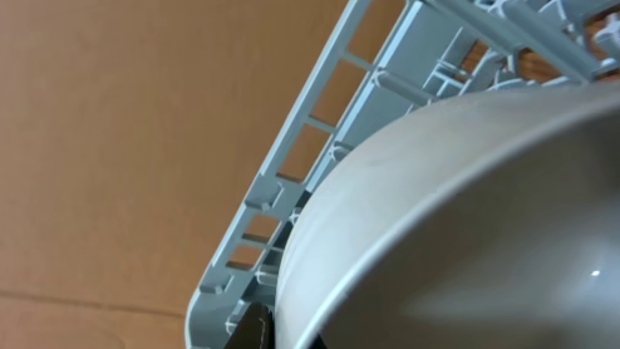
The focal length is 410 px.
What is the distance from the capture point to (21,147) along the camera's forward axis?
12.64 inches

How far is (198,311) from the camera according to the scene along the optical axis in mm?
355

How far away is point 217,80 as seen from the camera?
362mm

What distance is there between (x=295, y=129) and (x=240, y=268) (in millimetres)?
134

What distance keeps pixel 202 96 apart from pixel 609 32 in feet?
0.97

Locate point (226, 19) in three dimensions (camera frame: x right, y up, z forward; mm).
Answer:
(-71, 131, 342)

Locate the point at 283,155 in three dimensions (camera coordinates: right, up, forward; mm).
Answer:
(-21, 15, 311)

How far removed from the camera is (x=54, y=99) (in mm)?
316

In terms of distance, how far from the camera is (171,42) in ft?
1.09

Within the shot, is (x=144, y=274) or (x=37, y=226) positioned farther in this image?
(x=144, y=274)

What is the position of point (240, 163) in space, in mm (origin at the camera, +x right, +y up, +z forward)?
(-71, 11, 406)

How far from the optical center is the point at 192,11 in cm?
32.8

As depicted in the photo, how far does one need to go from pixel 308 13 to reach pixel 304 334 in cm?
34.4

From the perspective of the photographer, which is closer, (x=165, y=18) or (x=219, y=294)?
(x=165, y=18)

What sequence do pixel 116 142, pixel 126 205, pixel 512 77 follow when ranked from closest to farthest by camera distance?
1. pixel 512 77
2. pixel 116 142
3. pixel 126 205

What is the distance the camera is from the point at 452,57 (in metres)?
0.30

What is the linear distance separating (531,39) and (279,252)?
0.791ft

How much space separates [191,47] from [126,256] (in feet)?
0.72

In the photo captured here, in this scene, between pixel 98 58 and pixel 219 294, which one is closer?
pixel 98 58

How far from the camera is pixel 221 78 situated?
0.36 meters

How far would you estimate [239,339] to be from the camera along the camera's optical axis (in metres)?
0.07

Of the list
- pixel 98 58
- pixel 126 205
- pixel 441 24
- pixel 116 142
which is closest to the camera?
pixel 441 24

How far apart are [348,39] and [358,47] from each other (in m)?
0.01
